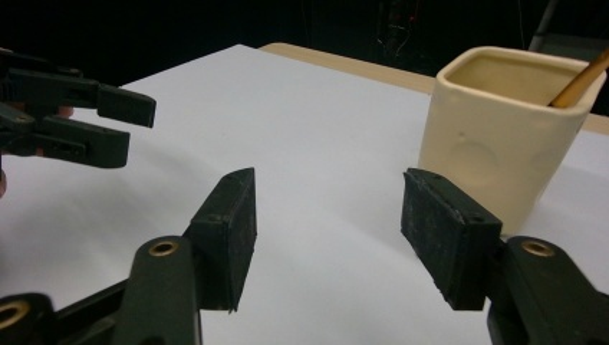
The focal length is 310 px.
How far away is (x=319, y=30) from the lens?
159.3cm

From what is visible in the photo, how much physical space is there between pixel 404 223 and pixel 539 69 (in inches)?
7.60

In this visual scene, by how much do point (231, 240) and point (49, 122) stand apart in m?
0.152

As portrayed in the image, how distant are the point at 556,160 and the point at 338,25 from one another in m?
1.558

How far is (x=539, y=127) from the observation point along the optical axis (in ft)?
0.544

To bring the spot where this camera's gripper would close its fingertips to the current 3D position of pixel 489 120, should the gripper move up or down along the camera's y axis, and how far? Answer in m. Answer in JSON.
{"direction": "up", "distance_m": 0.037}

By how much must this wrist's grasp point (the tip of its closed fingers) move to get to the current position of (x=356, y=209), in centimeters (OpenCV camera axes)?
(3.6, 2.5, 15.3)

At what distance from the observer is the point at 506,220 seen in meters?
0.210

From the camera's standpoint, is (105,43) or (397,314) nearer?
(397,314)

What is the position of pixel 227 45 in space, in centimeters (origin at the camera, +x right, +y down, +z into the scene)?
(-37.9, -63.0, 154.8)

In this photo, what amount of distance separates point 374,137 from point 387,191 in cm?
8.9

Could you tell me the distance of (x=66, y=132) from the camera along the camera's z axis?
0.164 meters

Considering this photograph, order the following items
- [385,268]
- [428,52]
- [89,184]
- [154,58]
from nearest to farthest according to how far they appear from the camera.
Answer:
[385,268] → [89,184] → [154,58] → [428,52]

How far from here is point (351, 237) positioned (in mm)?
242

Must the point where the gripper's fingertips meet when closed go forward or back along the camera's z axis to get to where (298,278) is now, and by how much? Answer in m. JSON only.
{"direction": "forward", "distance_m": 0.105}

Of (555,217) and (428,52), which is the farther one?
(428,52)

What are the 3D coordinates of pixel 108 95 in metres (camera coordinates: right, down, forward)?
(-0.143, -0.056, 0.227)

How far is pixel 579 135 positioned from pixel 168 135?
0.452m

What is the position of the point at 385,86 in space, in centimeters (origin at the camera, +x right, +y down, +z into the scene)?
(11.6, -12.1, 44.3)

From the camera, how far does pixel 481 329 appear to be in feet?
0.600

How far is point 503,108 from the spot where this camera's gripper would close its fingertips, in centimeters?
12.7

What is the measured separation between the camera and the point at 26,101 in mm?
200

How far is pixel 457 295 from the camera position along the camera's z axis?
0.241ft

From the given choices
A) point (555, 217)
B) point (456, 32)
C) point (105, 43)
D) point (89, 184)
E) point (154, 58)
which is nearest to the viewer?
point (555, 217)

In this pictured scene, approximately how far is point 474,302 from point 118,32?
4.462 ft

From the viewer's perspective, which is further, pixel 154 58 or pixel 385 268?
pixel 154 58

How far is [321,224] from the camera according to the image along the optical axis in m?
0.254
